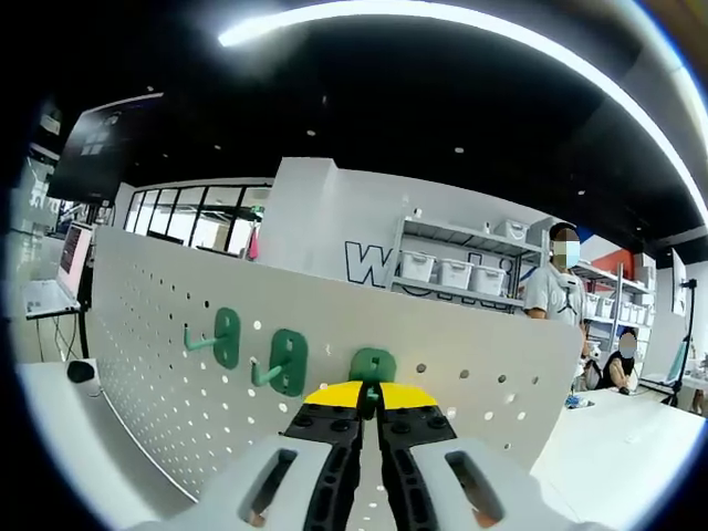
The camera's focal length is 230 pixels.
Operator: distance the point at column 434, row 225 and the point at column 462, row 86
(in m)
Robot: roughly 1.33 meters
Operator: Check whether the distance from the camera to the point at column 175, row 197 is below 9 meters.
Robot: yes
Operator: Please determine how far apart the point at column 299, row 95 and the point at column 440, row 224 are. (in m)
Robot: roughly 1.95 meters
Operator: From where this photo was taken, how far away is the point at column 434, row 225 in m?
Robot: roughly 2.04 meters
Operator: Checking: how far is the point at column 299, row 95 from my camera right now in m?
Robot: roughly 1.84 meters
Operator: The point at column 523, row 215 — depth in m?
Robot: roughly 2.46 meters
